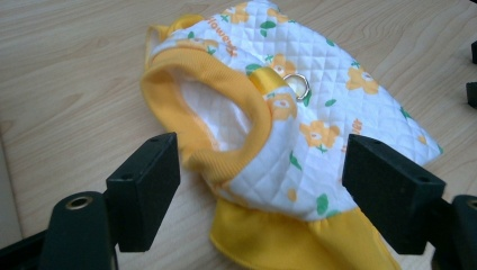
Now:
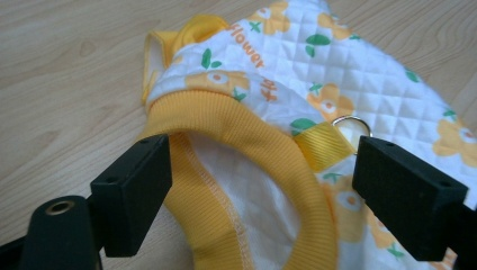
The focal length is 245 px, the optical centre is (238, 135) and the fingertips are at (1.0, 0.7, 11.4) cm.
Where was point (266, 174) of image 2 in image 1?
[230, 100]
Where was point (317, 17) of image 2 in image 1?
[267, 10]
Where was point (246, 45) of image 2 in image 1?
[219, 30]
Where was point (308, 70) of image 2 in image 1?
[263, 46]
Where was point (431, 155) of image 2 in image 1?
[345, 91]
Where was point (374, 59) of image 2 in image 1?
[305, 33]
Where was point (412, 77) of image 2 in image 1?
[330, 43]
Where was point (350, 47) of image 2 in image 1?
[289, 27]
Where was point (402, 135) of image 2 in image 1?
[326, 81]
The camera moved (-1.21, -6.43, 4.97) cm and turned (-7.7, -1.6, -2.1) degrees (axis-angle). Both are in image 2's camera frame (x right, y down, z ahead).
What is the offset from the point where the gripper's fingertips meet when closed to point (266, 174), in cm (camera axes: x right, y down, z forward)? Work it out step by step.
In image 1: (230, 100)
Lens distortion: small
With the camera's turn undone = (230, 100) rotated by (7.7, 1.6, 2.1) degrees = (239, 65)
Shift in y = 65 - 174 = -109 px
Pixels from centre = 65 - 135 = -70 px
Depth = (focal length × move down - pixels from centre × move ahead) / shift = (245 × (-6.43) - (-70) × 4.97) / (-109) = (-1575.35 - (-347.9)) / (-109) = -1227.45 / (-109) = 11.3 cm
Right of the camera = (x - centre x) × depth / focal length = (266 - 238) × 11.3 / 245 = 1.3 cm
Down from the camera = (y - centre y) × depth / focal length = (174 - 135) × 11.3 / 245 = 1.8 cm
From the fingertips = (right, down, depth) - fingertips = (1.3, 1.8, 11.3) - (1.0, 0.7, 11.4) = (0.3, 1.1, -0.1) cm
If I closed now, would that point be between the fingertips? maybe
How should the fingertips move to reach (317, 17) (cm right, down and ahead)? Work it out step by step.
In image 1: (267, 10)
Lens distortion: small
With the camera's turn undone = (267, 10) rotated by (7.7, 1.6, 2.1) degrees = (282, -34)
Shift in y = -34 - 17 = -51 px
Pixels from centre = -34 - 135 = -169 px
Depth = (focal length × move down - pixels from centre × move ahead) / shift = (245 × (-6.43) - (-169) × 4.97) / (-51) = (-1575.35 - (-839.93)) / (-51) = -735.42 / (-51) = 14.4 cm
Right of the camera = (x - centre x) × depth / focal length = (317 - 238) × 14.4 / 245 = 4.6 cm
Down from the camera = (y - centre y) × depth / focal length = (17 - 135) × 14.4 / 245 = -6.9 cm
From the fingertips = (right, down, depth) - fingertips = (4.6, -6.9, 14.4) - (1.0, 0.7, 11.4) = (3.6, -7.6, 3.0) cm
If I closed now, would that point be between the fingertips? no
